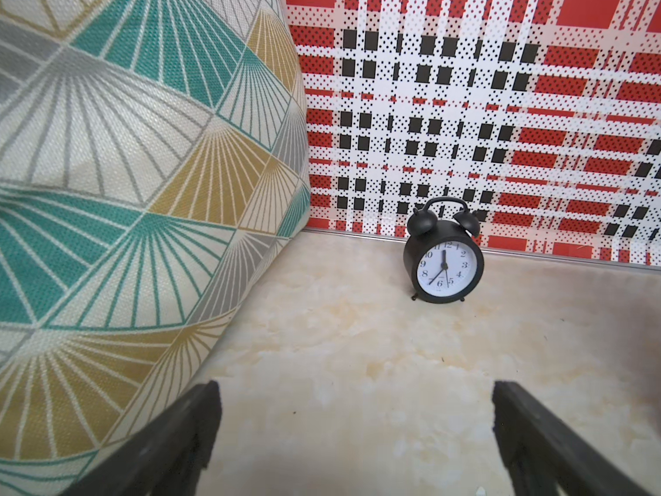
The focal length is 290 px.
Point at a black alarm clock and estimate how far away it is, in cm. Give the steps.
Location: (443, 257)
Edge pixels: (403, 254), (477, 245)
Apparent span = sqrt((477 - 403)^2 + (254 - 245)^2) = 75 px
True span: about 8.3 cm
Depth = focal length * true span / apparent span = 290 * 8.3 / 75 = 32.1 cm
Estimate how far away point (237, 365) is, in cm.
26.9
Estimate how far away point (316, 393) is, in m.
0.250
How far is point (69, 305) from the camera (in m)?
0.160
